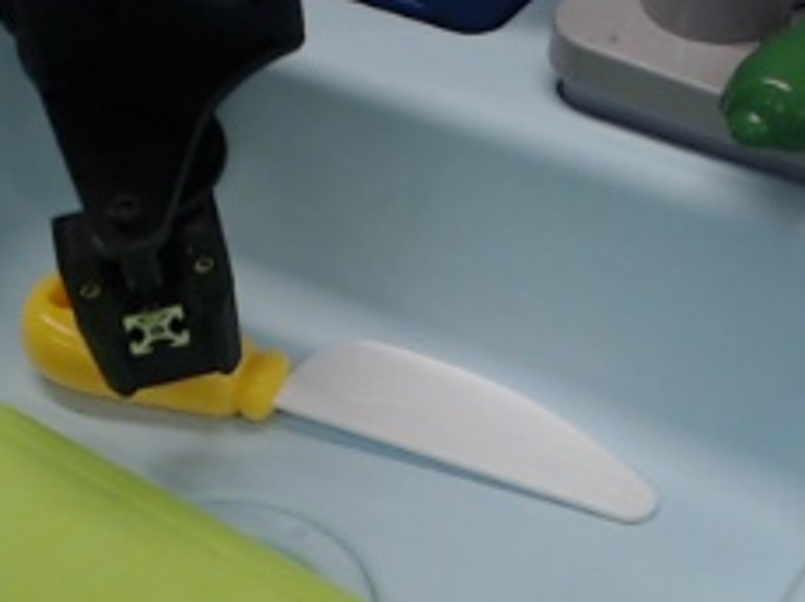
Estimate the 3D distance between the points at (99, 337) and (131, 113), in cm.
4.2
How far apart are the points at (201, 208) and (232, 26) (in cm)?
3.1
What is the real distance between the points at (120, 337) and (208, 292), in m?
0.03
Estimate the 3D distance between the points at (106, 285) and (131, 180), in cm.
2.3
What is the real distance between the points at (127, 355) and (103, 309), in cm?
2.7
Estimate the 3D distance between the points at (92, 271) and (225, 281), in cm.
2.4
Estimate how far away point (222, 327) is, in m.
0.39
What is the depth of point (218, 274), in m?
0.37
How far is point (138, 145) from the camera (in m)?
0.35
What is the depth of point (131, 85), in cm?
36.1
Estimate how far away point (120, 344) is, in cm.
39.3
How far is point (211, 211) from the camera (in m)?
0.36
